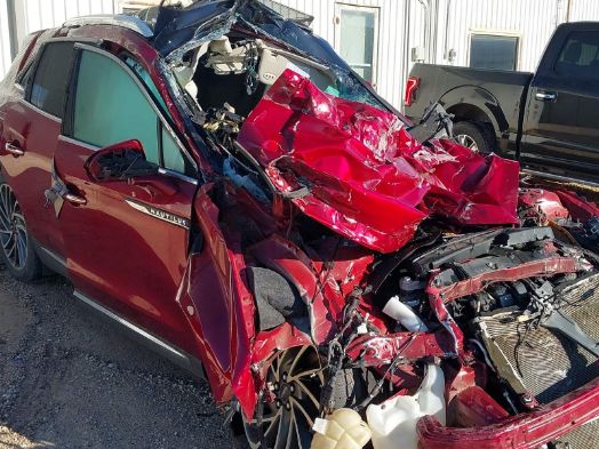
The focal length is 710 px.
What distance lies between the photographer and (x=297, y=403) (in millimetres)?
2784

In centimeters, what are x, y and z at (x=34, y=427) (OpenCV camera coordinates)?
(-130, 101, 355)

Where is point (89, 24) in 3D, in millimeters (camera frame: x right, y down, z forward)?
(-1259, -1204, 4395)

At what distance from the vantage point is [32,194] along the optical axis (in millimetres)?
4621

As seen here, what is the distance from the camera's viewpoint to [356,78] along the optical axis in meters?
4.78

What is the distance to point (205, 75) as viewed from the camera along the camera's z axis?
4440 mm

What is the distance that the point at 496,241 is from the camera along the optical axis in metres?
3.06

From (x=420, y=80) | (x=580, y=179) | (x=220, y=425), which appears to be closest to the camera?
(x=220, y=425)

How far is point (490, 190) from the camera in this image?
332cm

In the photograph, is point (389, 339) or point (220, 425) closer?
point (389, 339)

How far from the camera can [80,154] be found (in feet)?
13.0

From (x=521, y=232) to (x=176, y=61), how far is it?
6.33ft

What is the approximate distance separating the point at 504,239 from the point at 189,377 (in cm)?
192

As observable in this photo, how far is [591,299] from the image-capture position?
3.01 m

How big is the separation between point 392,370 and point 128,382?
191cm

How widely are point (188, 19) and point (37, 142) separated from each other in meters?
1.37

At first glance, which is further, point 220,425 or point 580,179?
point 580,179

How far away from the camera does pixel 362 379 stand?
2594 millimetres

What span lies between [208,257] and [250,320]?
44cm

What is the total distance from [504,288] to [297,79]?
1294mm

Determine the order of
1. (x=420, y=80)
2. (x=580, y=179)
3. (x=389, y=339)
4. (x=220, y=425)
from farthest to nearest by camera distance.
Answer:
(x=420, y=80), (x=580, y=179), (x=220, y=425), (x=389, y=339)

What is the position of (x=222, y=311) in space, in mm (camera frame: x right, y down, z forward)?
(-308, 350, 2861)
